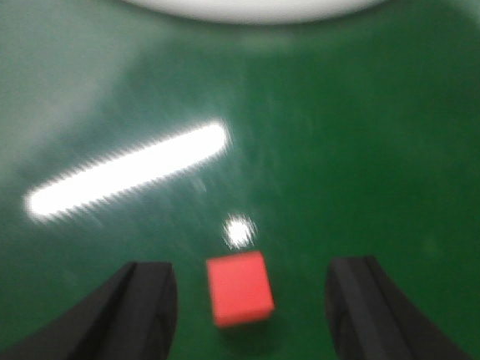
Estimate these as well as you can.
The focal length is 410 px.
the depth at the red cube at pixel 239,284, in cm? approximately 26.0 cm
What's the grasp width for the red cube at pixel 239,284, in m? approximately 0.038 m
